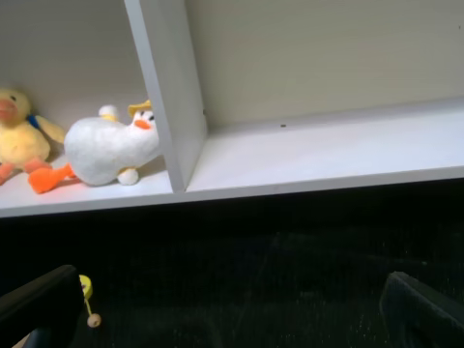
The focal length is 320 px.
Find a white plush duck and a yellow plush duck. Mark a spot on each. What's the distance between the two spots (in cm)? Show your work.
White plush duck: pixel (110, 148), depth ≈ 33.1 cm
Yellow plush duck: pixel (22, 145), depth ≈ 41.6 cm
Difference across the image ≈ 15.1 cm
Depth difference = 41.6 - 33.1 = 8.5 cm
Straight-line distance = sqrt(difference across the image^2 + depth difference^2) = sqrt(15.1^2 + 8.5^2) = 17.3 cm
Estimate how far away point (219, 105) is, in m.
0.46
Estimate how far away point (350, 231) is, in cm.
36.4
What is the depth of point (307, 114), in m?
0.45
